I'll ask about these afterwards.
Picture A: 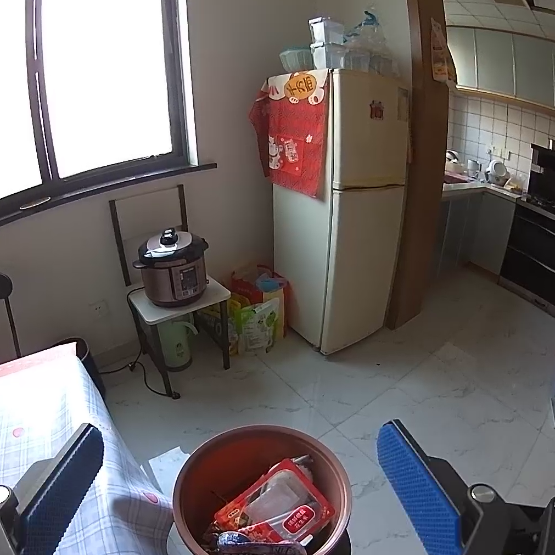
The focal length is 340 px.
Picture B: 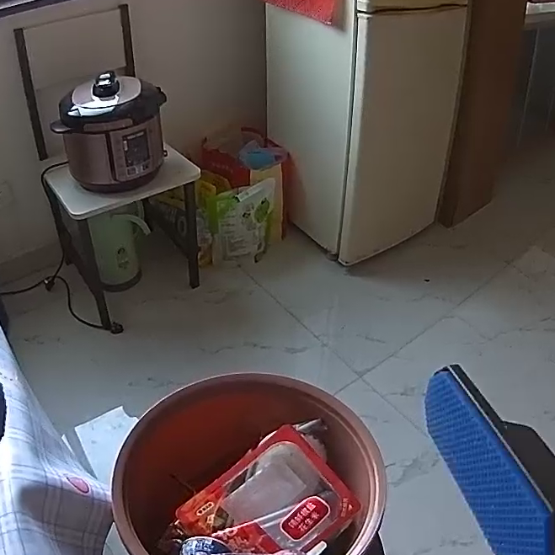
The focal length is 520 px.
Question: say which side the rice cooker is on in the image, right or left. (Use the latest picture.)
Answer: Left

